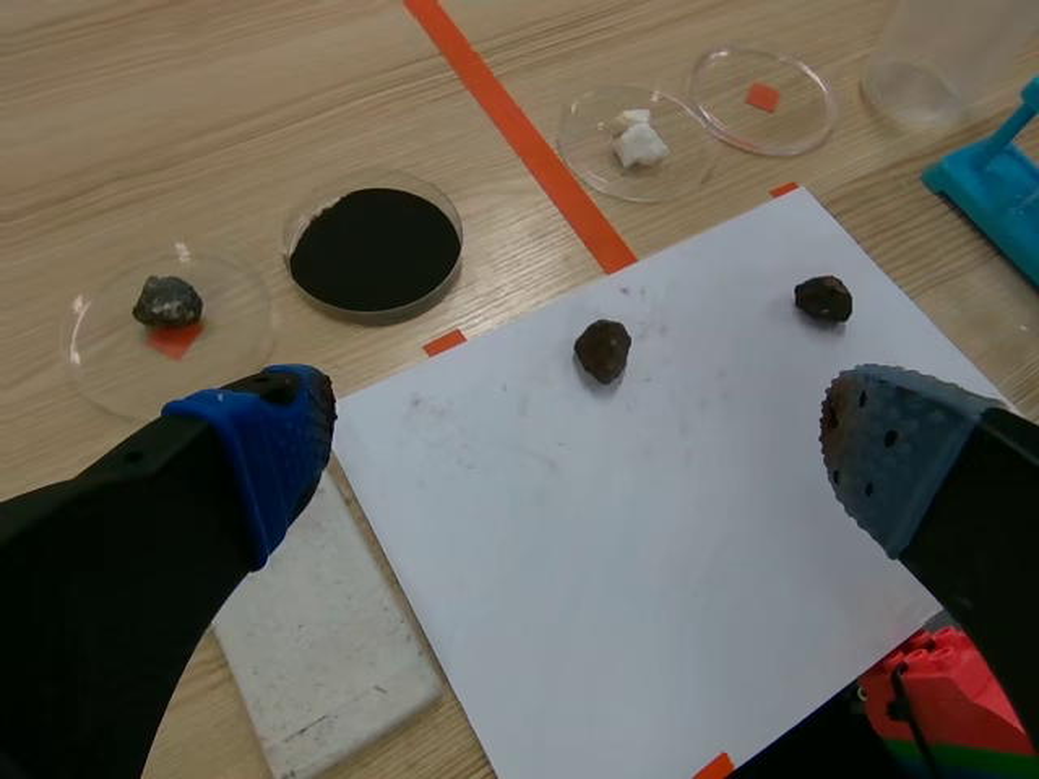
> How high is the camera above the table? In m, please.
Approximately 0.266m
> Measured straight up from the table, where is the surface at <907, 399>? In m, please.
Approximately 0.191m
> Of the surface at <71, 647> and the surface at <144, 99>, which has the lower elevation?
The surface at <144, 99>
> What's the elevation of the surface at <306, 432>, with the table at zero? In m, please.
Approximately 0.168m
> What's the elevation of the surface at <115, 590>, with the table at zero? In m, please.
Approximately 0.193m
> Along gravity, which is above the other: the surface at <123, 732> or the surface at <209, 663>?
The surface at <123, 732>
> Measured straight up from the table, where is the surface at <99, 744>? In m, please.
Approximately 0.188m
